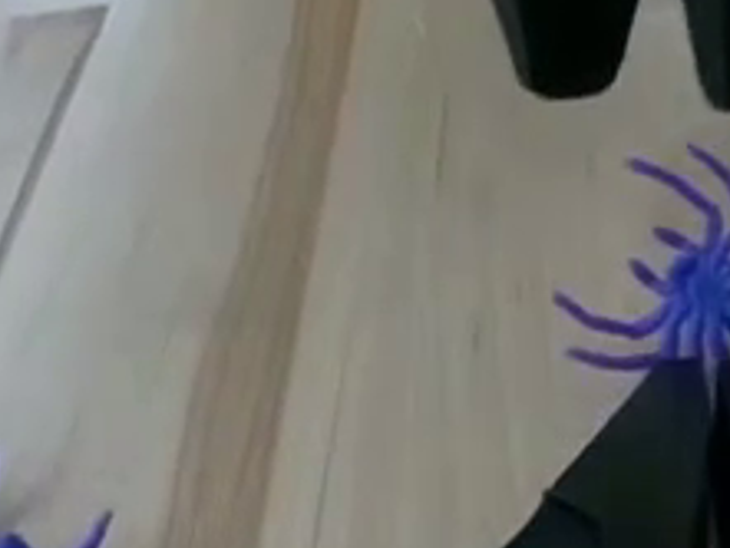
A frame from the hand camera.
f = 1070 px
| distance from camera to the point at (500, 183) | 0.14 m |
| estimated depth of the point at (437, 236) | 0.13 m |
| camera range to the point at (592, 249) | 0.13 m |
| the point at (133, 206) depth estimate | 0.16 m |
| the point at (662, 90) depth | 0.14 m |
